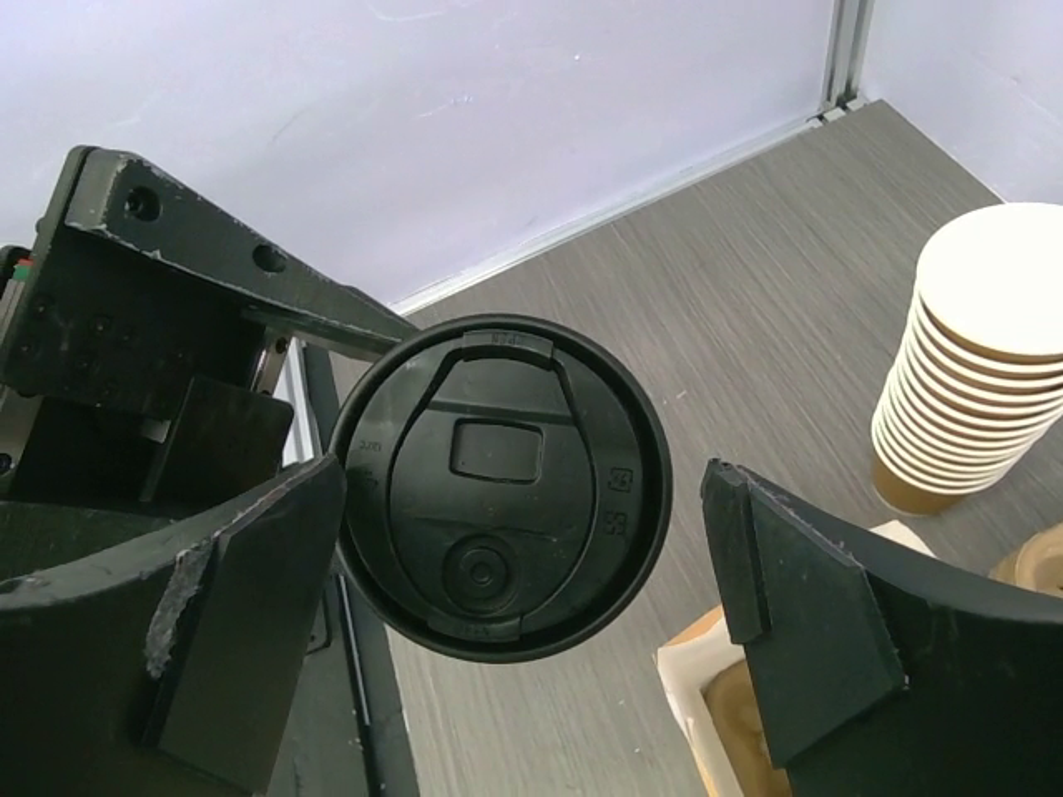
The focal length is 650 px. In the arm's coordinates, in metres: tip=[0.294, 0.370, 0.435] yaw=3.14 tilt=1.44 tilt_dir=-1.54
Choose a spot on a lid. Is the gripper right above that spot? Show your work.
Lid: pixel (500, 447)
Spot straight below the gripper: (525, 481)
Offset right in the image: about -0.005 m
Offset up in the image: about 0.008 m
Image right, in the arm's axes = (cos(yaw), sin(yaw)) = (cos(3.14), sin(3.14)) = (-1.000, 0.002)
Image up, in the arm's axes = (-sin(yaw), cos(yaw)) = (-0.002, -1.000)
Move = offset right * image right + offset up * image up = -0.005 * (-1.000, 0.002) + 0.008 * (-0.002, -1.000) = (0.005, -0.008) m
Goal = tip + move = (0.294, 0.370) + (0.005, -0.008) = (0.299, 0.362) m
Length of the move = sqrt(0.005^2 + (-0.008)^2) = 0.009 m
Lined up (within 0.02 m)? 0.009 < 0.02, so yes
